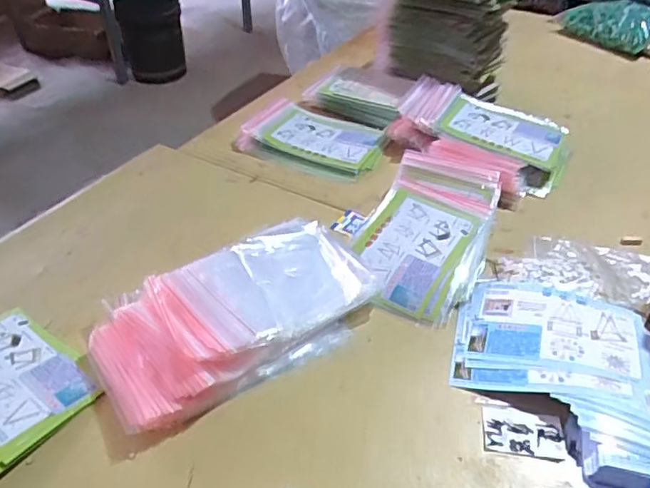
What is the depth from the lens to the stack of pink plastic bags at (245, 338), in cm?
71.2
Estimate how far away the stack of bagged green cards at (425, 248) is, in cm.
82.9
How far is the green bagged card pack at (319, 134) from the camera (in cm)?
108.0
